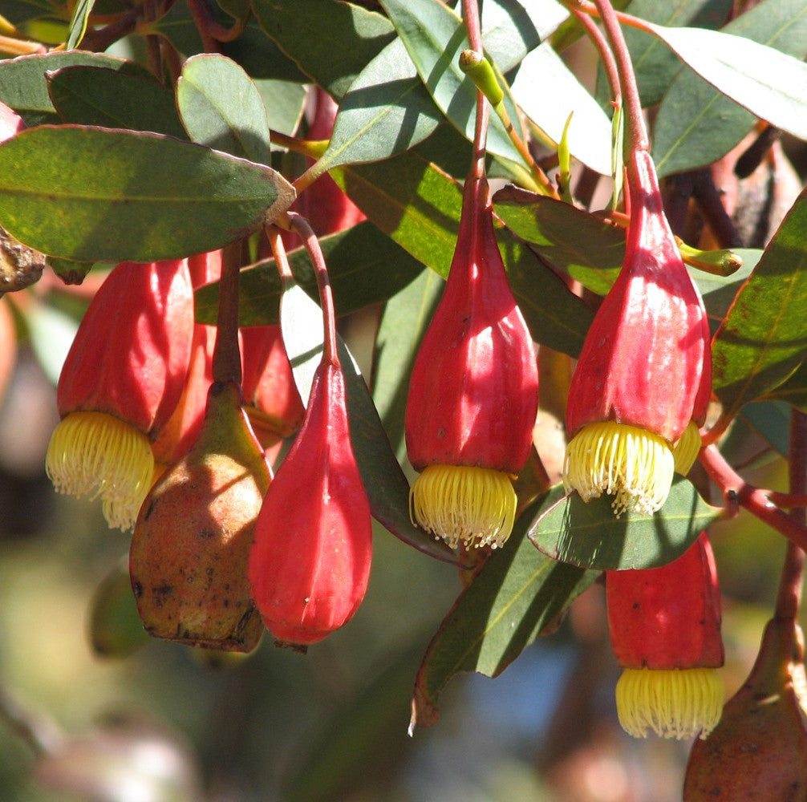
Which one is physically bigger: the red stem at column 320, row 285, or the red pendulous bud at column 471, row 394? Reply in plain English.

the red pendulous bud

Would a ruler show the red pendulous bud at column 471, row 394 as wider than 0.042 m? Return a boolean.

false

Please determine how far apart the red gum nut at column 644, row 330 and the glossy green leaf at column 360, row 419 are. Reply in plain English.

Close to 0.055 m.

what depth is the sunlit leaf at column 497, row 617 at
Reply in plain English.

I'd estimate 0.313 m.

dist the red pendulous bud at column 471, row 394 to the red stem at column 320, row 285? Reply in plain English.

approx 0.037 m

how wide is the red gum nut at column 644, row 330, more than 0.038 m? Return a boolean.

false

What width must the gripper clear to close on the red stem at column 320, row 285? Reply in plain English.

Roughly 0.002 m.

